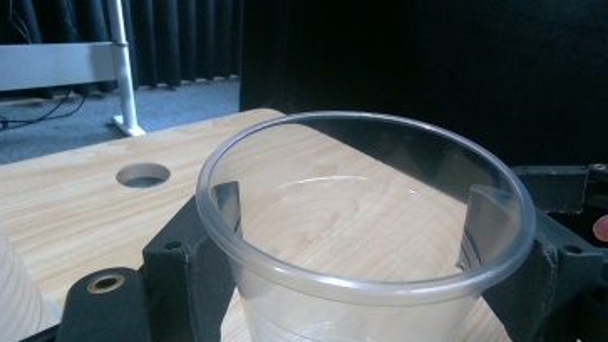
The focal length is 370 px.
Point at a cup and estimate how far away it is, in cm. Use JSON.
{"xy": [387, 227], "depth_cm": 14.0}
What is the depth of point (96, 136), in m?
1.611
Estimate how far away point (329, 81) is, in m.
1.465
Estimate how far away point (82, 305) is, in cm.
6.0
